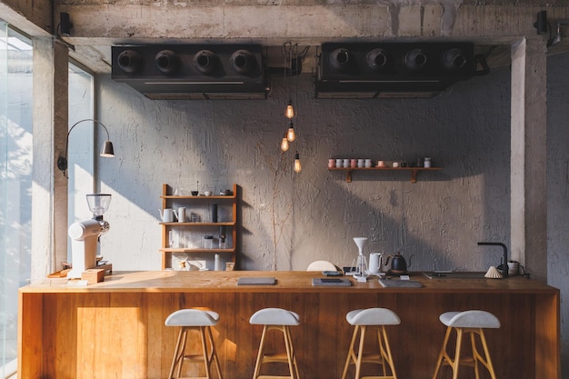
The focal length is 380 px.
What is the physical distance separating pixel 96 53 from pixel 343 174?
347cm

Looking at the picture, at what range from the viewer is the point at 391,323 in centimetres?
279

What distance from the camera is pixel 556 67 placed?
15.6ft

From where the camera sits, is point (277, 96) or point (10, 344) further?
point (277, 96)

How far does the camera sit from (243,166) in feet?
17.5

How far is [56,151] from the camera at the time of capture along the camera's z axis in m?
3.63

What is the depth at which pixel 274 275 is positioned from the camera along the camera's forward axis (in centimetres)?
356

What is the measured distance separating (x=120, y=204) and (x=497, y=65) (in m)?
5.51

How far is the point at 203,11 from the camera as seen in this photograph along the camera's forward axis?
369 centimetres

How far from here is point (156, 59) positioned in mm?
3713

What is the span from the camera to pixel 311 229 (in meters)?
5.33

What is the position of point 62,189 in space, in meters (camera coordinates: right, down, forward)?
(-2.15, 0.00, 3.71)

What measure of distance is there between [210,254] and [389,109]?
3198 mm

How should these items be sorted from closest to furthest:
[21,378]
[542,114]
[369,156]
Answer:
[21,378]
[542,114]
[369,156]

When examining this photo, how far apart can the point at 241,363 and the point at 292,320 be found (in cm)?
88

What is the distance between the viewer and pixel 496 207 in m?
5.27

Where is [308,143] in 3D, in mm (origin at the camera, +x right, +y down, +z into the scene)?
(335, -646, 5336)

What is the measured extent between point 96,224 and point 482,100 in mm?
5054

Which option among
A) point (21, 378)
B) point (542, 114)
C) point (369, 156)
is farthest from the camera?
point (369, 156)

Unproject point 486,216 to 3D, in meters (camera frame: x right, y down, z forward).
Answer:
(2.78, 0.38, 5.27)

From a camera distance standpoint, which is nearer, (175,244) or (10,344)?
(10,344)

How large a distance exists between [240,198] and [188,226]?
2.69 ft

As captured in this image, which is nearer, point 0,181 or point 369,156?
point 0,181
